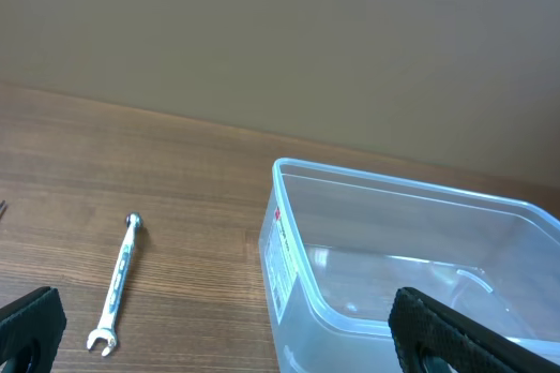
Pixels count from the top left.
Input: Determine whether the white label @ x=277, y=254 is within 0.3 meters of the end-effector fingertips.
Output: yes
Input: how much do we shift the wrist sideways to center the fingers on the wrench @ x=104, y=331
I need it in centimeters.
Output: 8.9 centimeters to the left
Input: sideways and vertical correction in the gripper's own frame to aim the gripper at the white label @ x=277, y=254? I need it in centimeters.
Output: 3.8 centimeters to the right; 10.1 centimeters down
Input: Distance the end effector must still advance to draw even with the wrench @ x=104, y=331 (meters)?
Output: 0.103 meters
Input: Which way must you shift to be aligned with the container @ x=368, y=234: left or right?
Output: right
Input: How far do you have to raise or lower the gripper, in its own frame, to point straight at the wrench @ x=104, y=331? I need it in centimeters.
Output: 13.3 centimeters down
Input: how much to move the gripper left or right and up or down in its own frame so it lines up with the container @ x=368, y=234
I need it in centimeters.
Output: 15.2 centimeters to the right; 14.8 centimeters down
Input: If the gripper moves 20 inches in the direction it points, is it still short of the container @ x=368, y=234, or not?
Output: no
